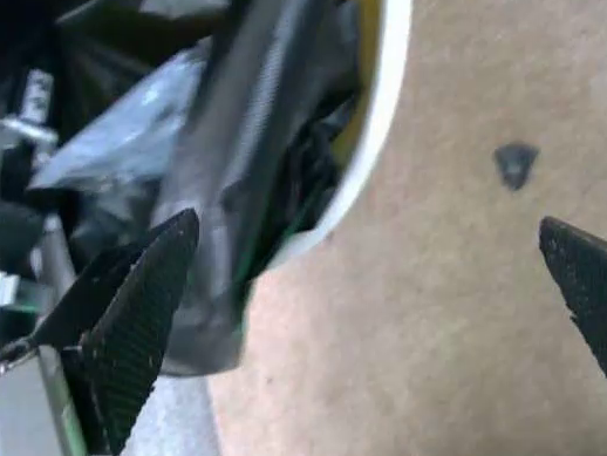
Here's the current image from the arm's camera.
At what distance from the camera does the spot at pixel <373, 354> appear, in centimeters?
It's roughly 56.4 cm from the lens.
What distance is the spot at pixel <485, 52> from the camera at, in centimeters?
Somewhere near 47.8 cm.
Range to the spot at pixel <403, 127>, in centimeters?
Around 54.7 cm.
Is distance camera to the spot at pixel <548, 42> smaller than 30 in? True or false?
true
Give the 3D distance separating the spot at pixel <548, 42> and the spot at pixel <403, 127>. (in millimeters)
That's roughly 195 mm.
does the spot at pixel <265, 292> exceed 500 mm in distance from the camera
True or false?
true
